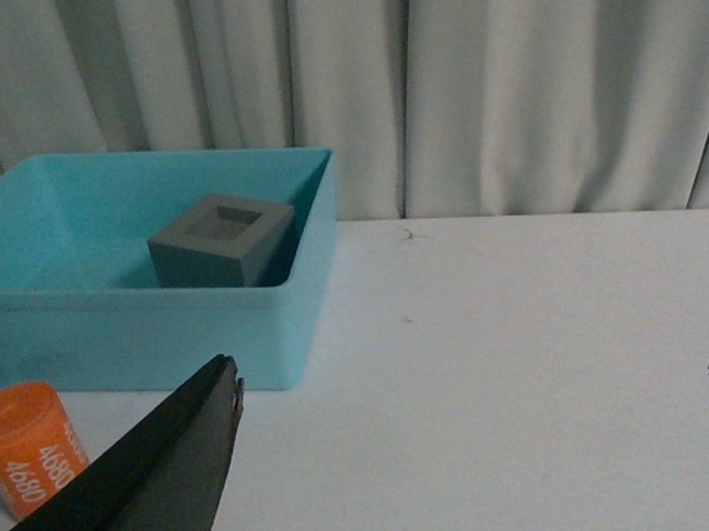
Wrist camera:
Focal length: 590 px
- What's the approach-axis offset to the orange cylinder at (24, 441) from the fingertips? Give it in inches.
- Approximately 5.6 inches.
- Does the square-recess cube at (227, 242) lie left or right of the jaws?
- Easy: left.
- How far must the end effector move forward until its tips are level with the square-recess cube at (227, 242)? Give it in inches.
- 13.0 inches more.
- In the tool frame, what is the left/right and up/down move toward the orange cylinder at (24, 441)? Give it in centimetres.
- The gripper should go 21.8 centimetres to the left and 19.3 centimetres down.
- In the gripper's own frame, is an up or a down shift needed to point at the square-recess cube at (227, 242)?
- Go down.
